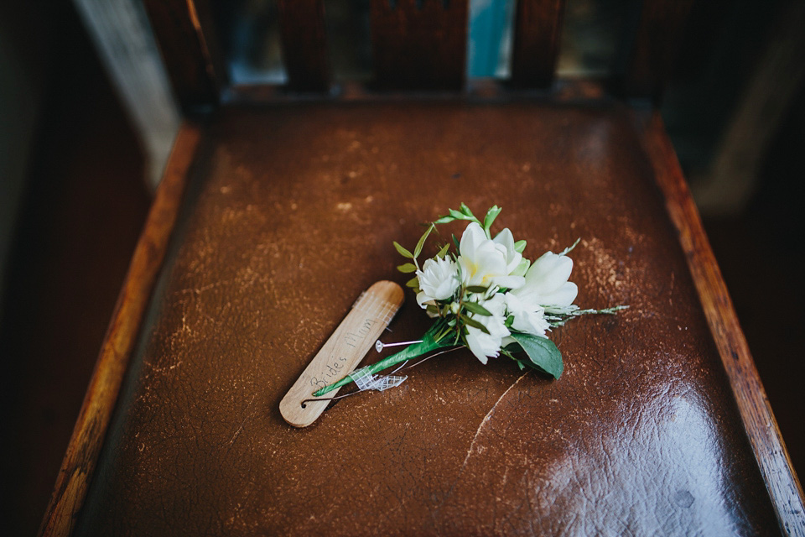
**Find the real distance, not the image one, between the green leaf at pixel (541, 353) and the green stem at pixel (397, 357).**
6.2 centimeters

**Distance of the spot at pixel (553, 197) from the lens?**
36.0 centimeters

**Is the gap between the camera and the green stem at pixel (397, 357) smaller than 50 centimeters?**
yep

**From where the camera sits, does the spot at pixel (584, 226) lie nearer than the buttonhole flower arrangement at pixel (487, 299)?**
nope

